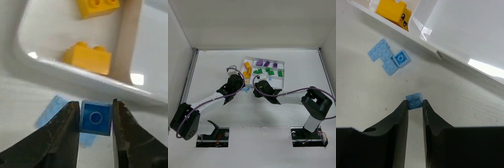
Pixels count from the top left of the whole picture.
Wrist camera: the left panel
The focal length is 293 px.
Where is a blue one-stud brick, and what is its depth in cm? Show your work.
Pixel: (96, 118)
Opposite edges: (93, 134), (97, 102)
Apparent span = √((97 - 93)² + (134 - 102)²) = 32 px
True span ≈ 1.7 cm
Distance from the camera = focal length · true span / apparent span = 293 · 1.7 / 32 = 15.6 cm
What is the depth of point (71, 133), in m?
0.108
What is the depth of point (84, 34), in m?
0.268
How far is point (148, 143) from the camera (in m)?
0.090
